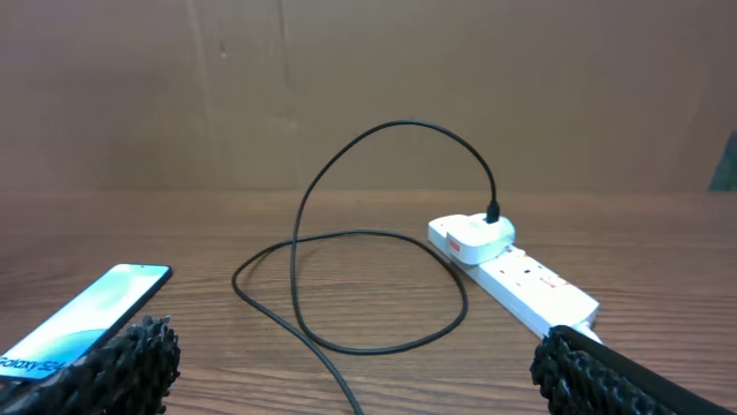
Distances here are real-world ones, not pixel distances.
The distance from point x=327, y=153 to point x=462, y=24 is 0.28 m.
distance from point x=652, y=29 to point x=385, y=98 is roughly 0.37 m
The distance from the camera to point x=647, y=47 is 0.51 m.
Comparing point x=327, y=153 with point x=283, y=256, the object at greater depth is point x=327, y=153.
